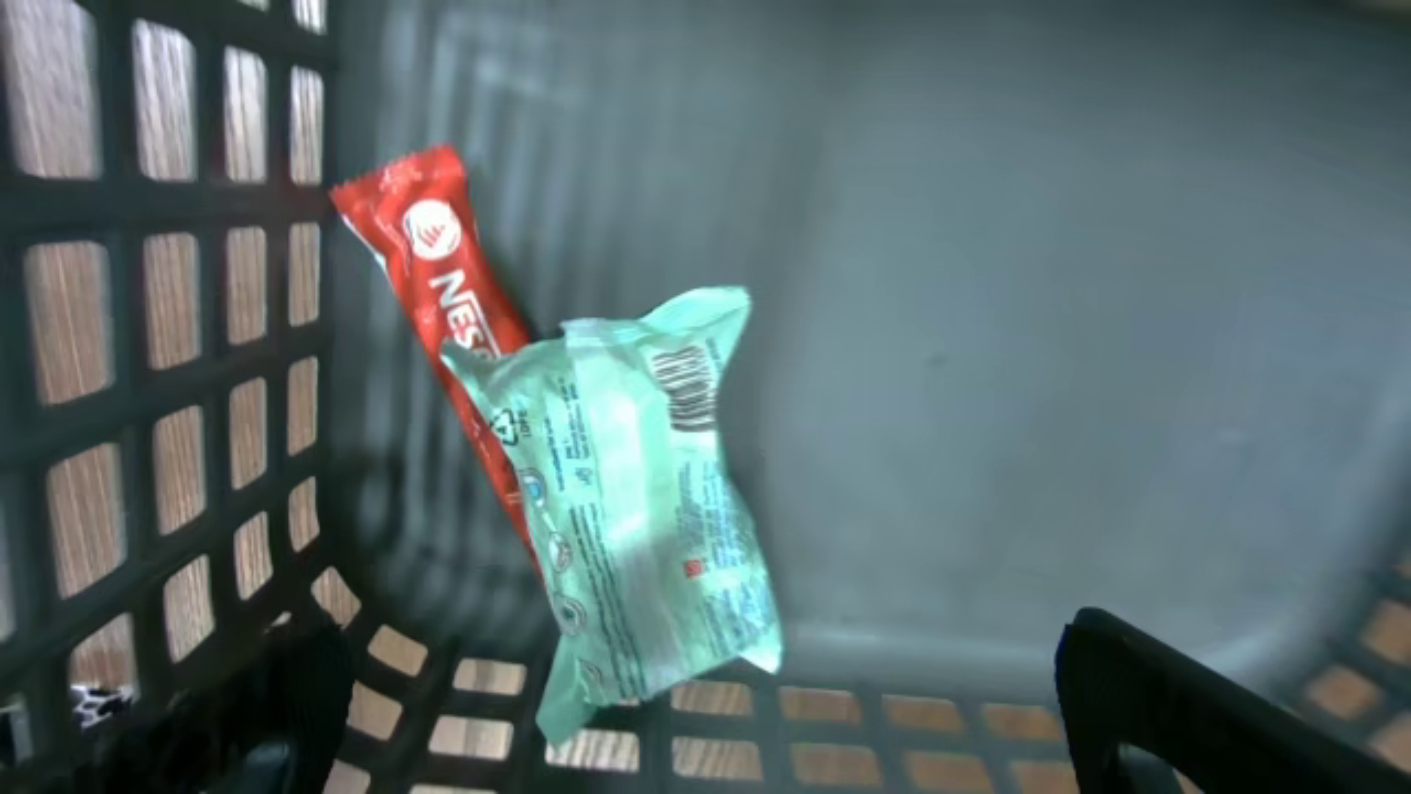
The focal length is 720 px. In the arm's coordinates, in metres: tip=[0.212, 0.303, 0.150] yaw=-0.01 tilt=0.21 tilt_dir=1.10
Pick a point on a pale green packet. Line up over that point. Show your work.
Pale green packet: pixel (596, 404)
Where the gripper would land: (670, 432)
Offset right in the image ≈ -0.018 m
Offset up in the image ≈ 0.009 m
Image right, in the arm's axes = (cos(yaw), sin(yaw)) = (cos(-0.01), sin(-0.01)) = (1.000, -0.010)
Image up, in the arm's axes = (-sin(yaw), cos(yaw)) = (0.010, 1.000)
Move = offset right · image right + offset up · image up = -0.018 · (1.000, -0.010) + 0.009 · (0.010, 1.000) = (-0.018, 0.009) m
Target = tip + move = (0.212, 0.303) + (-0.018, 0.009) = (0.194, 0.312) m
Length of the move = √((-0.018)² + 0.009²) = 0.02012 m
Lined up before moving (within 0.02 m)? 0.02012 ≥ 0.02, so no
